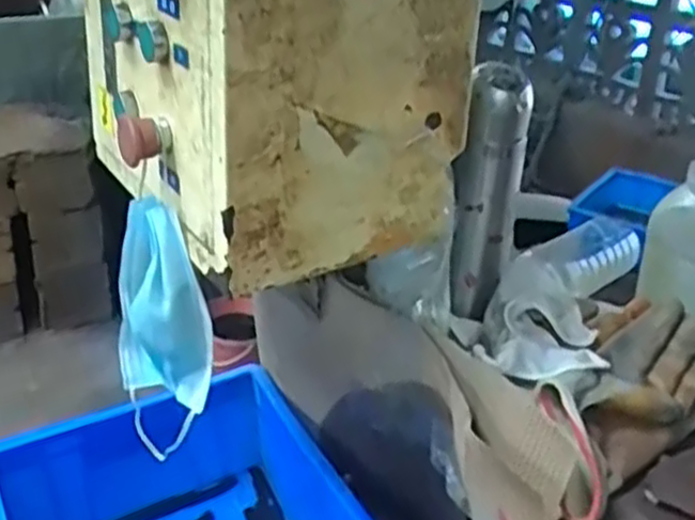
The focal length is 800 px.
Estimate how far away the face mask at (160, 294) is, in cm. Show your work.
Opposite edges: (145, 160), (145, 448)
True size: about 22.9 cm
Size in the image = 448 - 160 = 288 px
Distance = focal length * true size / size in the image = 800 * 22.9 / 288 = 63.6 cm
